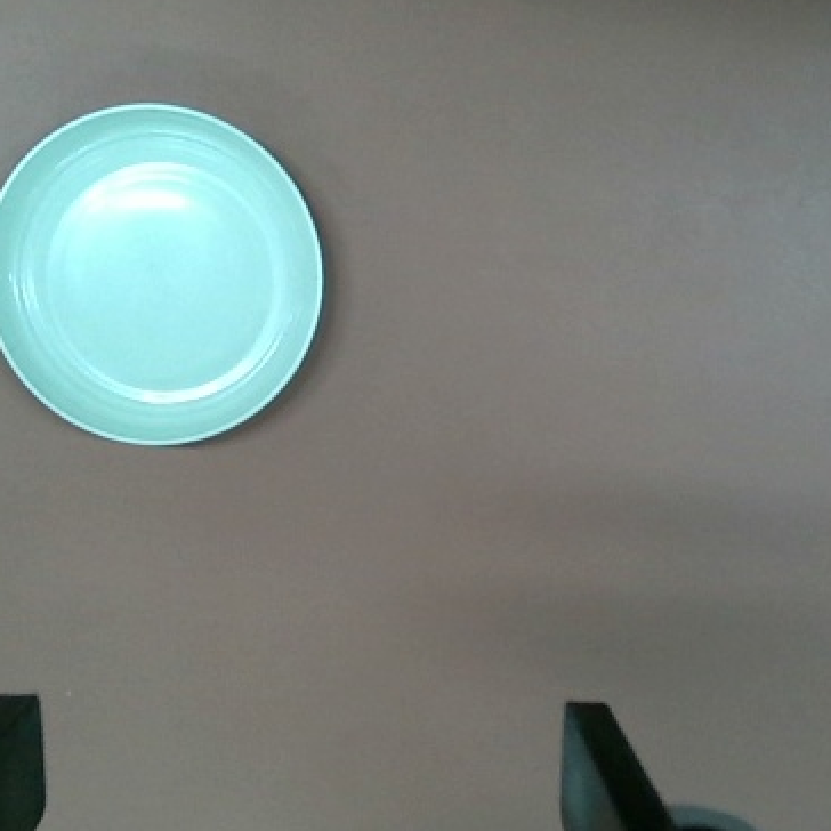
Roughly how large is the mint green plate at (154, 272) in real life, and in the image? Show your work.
Real span ≈ 20.0 cm
Edge pixels: (30, 152), (275, 397)
Apparent span = √((275 − 30)² + (397 − 152)²) = 346 px
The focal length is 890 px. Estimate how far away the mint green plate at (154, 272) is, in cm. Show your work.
Distance = focal length × real span / apparent span = 890 × 20.0 / 346 = 51.4 cm
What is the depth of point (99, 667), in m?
0.575
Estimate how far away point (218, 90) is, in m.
0.528
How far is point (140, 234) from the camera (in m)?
0.533
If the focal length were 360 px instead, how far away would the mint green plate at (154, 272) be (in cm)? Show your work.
Distance = focal length × real span / apparent span = 360 × 20.0 / 346 = 20.8 cm
